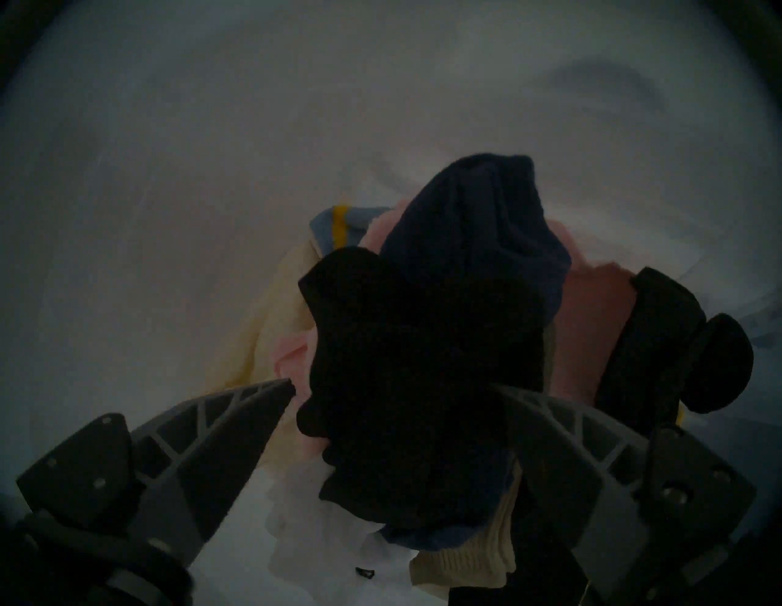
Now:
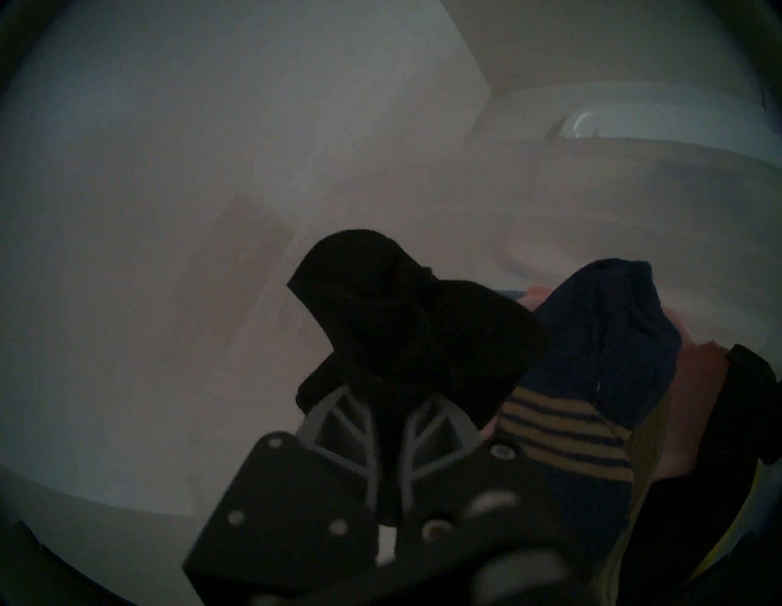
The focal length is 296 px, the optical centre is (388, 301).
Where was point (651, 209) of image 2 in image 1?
[546, 120]
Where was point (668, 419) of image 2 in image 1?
[554, 357]
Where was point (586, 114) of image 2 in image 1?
[483, 19]
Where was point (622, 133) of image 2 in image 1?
[521, 39]
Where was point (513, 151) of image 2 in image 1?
[401, 56]
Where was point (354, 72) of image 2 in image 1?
out of view
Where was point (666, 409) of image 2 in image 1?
[551, 346]
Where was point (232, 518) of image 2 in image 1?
on the gripper
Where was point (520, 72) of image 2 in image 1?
out of view
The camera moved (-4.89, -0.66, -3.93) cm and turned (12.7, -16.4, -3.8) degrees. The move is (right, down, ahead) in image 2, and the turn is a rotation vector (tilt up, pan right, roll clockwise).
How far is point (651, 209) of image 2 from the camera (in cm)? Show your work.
Match in image 1: (546, 120)
Lens distortion: too large to triangulate
Depth ~ 27.8 cm
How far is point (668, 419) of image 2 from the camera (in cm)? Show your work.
Match in image 1: (554, 357)
Lens distortion: too large to triangulate
Depth ~ 14.4 cm
